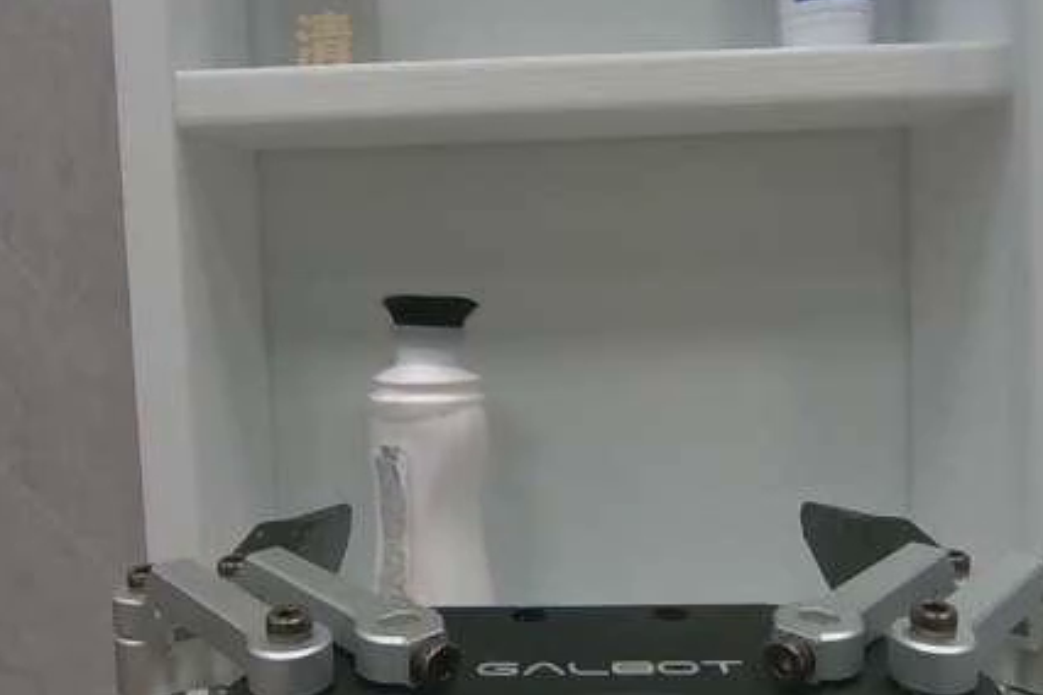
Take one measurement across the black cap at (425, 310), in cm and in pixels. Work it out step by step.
Real size ≈ 2.9 cm
Endpoints: (388, 310), (473, 310)
Apparent size = 473 − 388 = 85 px
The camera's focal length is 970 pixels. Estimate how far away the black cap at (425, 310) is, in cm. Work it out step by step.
Depth = focal length × real size ÷ apparent size = 970 × 2.9 ÷ 85 = 33.1 cm
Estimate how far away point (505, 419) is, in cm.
40.8
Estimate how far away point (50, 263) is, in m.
0.41
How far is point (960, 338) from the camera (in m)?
0.35
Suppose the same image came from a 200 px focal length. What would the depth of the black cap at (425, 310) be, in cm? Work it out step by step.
Depth = focal length × real size ÷ apparent size = 200 × 2.9 ÷ 85 = 6.8 cm
